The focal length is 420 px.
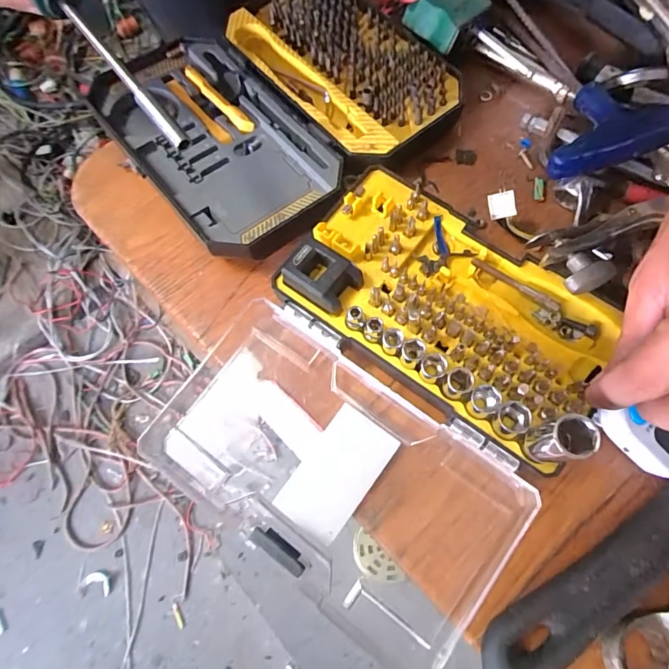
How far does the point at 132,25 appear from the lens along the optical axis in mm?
1453

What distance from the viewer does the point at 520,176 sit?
0.293 m

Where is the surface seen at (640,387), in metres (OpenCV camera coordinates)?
(0.123, 0.021, 0.160)

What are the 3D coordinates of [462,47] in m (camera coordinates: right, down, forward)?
(0.097, -0.214, 0.313)

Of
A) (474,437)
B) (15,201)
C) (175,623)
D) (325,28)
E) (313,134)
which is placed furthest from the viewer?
(15,201)

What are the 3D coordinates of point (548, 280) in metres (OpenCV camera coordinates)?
(0.128, -0.032, 0.242)

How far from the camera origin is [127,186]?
0.317 metres

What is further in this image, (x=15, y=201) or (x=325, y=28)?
(x=15, y=201)

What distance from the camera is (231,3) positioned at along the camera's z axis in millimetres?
507

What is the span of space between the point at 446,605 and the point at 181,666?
0.927 metres

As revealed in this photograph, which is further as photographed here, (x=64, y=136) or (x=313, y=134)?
(x=64, y=136)

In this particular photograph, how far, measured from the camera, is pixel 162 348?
3.516 ft

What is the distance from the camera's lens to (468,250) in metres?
0.254

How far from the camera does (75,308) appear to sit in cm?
111.2

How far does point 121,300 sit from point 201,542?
63.3cm

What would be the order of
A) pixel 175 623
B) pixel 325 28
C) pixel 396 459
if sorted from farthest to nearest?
pixel 175 623 → pixel 325 28 → pixel 396 459

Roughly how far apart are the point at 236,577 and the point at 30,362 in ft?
2.480

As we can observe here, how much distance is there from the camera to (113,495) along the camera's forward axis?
0.965 meters

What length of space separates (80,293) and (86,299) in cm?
2.3

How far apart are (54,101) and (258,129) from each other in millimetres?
1512

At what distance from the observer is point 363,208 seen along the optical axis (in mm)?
267

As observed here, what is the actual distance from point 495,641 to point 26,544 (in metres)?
1.106

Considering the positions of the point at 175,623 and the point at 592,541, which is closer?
the point at 592,541
